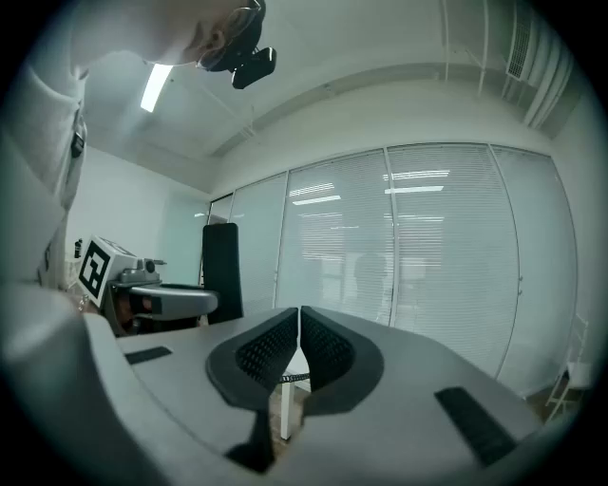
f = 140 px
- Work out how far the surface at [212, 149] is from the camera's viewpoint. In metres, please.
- approx. 2.525 m
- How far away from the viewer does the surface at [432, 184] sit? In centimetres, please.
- approx. 92.1 cm
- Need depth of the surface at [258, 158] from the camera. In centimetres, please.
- approx. 211.2 cm
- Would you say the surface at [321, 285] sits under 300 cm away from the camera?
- yes
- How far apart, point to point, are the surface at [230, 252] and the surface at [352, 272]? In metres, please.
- approx. 1.133 m
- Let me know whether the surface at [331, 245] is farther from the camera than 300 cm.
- no
